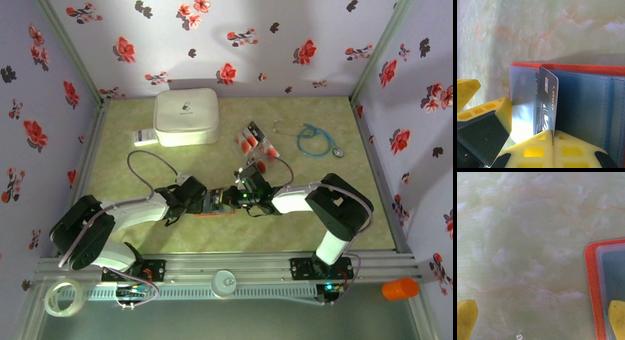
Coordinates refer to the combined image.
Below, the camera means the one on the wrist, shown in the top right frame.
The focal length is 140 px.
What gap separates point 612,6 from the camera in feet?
0.25

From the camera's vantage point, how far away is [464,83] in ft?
0.71

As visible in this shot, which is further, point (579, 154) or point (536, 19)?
point (536, 19)

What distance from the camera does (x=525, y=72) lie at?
0.476 ft

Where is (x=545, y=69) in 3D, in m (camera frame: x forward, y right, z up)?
(0.107, 0.003, 0.012)

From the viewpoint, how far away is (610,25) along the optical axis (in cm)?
7.7

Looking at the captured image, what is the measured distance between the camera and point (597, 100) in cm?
7.8

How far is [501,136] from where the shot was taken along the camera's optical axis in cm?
14.0

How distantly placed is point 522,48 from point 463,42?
310 mm

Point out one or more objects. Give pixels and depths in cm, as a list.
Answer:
- pinched card (548, 101): 10.1 cm

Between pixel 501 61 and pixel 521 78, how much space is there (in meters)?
0.06

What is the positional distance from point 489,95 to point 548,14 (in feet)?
0.60

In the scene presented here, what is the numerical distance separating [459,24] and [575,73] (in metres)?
0.43

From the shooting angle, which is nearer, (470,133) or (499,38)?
(470,133)

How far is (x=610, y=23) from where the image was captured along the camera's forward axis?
77mm

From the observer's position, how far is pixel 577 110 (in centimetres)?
9.0

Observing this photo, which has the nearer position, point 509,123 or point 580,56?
point 580,56

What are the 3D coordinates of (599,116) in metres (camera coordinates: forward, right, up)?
(0.077, 0.034, -0.019)
